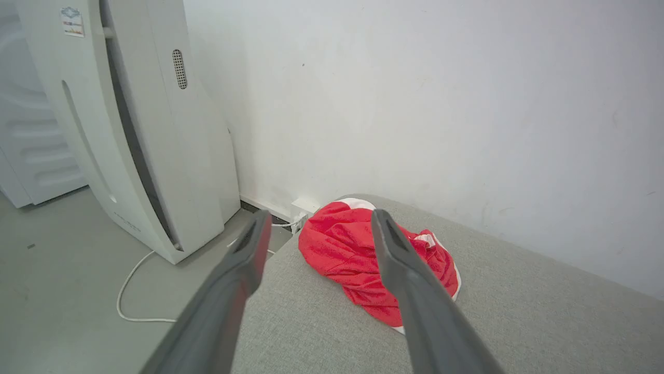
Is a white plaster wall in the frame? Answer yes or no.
yes
